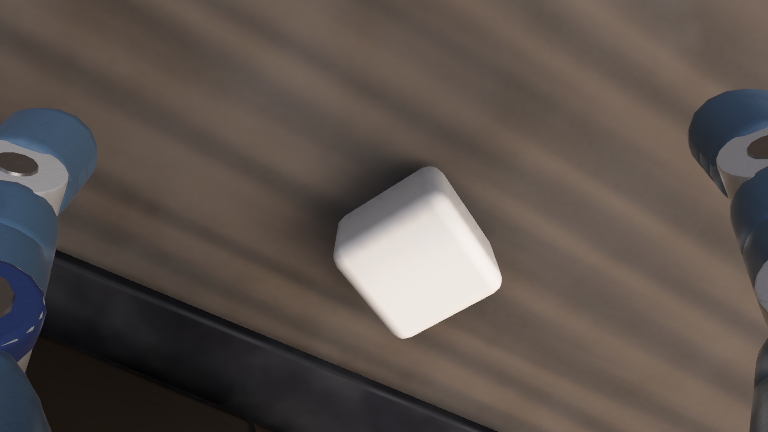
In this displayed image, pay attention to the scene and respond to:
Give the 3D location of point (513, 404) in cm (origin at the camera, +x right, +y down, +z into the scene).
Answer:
(5.3, 7.7, 22.1)

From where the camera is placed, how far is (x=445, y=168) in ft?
0.575

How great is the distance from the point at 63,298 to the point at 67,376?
33 mm

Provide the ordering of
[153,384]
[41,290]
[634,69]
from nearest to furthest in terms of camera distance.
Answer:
[41,290], [634,69], [153,384]

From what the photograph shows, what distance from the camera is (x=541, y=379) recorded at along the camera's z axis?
21.5 centimetres

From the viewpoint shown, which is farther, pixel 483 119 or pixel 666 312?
pixel 666 312

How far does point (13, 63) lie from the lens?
161mm

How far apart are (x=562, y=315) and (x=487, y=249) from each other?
5.5 cm

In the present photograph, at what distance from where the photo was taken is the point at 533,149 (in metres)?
0.172

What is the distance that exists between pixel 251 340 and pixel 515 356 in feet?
0.330

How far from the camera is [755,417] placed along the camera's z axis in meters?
0.061

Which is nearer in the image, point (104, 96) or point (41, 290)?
point (41, 290)

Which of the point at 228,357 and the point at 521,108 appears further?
the point at 228,357

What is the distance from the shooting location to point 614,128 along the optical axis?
0.555 ft

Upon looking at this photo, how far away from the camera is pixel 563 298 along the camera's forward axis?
198 mm

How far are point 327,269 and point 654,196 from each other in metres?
0.113

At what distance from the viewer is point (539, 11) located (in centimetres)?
15.4

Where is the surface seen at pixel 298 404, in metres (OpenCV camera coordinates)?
(-0.034, 0.074, 0.213)

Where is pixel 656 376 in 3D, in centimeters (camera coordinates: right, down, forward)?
(10.8, 6.3, 21.4)

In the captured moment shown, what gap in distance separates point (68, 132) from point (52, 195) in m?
0.021

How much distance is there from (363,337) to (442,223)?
2.88 inches

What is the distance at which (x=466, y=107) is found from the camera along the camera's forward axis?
0.546 ft

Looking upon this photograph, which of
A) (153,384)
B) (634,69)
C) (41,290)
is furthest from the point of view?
(153,384)
